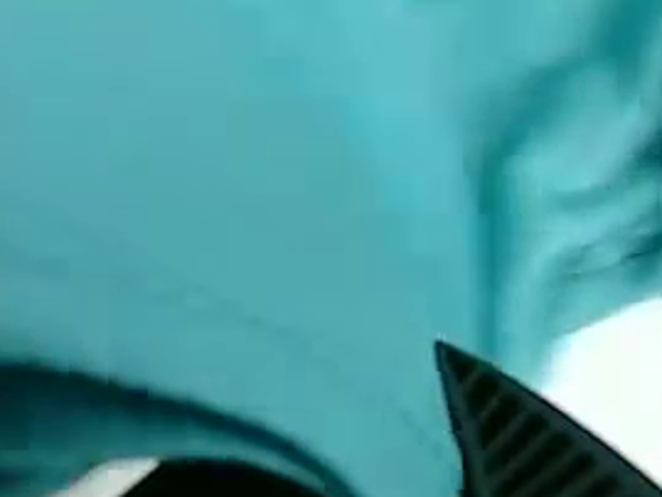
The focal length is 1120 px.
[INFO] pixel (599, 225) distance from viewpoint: 20.2 cm
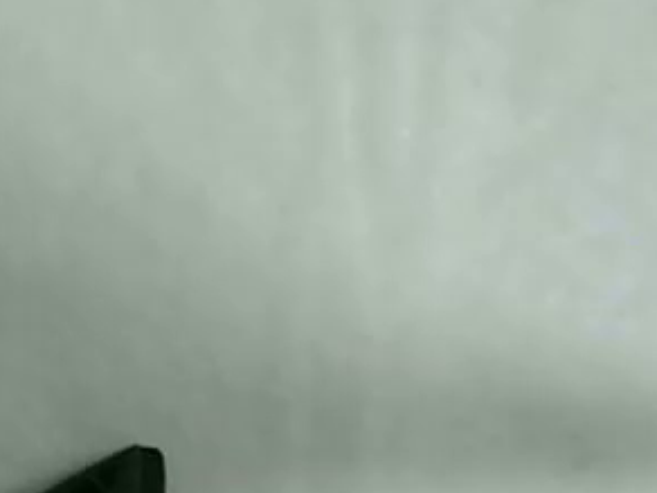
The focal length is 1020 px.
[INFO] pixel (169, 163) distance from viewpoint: 11.1 cm
